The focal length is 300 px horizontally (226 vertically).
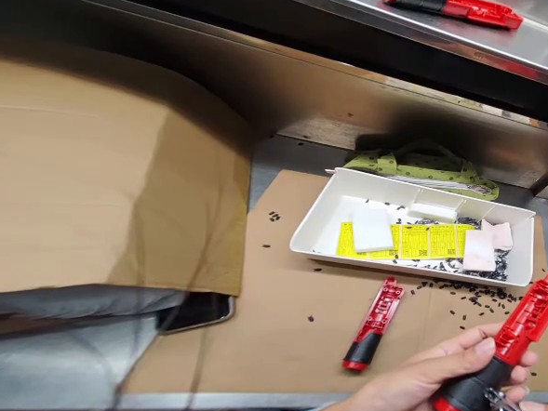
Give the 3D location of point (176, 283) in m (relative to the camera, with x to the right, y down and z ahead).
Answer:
(-0.097, 0.123, 0.505)

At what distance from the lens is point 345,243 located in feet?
1.841

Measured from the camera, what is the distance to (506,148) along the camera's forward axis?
533 millimetres

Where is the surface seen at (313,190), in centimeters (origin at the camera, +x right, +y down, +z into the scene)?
(5.6, -3.8, 66.2)

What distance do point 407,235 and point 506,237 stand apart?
19.1 cm

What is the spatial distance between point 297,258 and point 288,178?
21.1 cm

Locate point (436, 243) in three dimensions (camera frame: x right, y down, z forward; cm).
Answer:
(24.4, 9.5, 52.2)

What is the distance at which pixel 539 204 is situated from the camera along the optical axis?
54.7 centimetres

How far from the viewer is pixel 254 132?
0.762m

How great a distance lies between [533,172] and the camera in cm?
53.8

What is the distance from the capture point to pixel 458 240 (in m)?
0.502

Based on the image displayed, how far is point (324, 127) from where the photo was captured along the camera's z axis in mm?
687

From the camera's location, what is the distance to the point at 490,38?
26.3 centimetres

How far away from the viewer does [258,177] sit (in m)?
0.693
